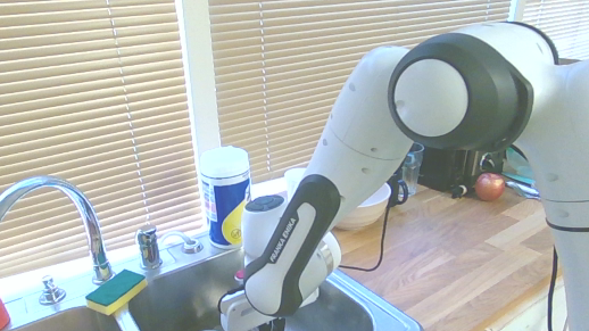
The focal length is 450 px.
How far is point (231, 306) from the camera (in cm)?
79.4
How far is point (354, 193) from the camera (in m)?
0.558
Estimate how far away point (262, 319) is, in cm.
83.9
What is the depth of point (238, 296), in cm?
80.9
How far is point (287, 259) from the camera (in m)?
0.612
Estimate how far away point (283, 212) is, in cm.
73.4
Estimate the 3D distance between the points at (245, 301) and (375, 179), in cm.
37.1
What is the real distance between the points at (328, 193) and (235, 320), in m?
0.371
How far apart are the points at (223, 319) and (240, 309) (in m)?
0.038
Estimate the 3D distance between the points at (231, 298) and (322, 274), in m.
0.197
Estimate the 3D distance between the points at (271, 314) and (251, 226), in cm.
14.9
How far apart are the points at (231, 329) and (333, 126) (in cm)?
44.3
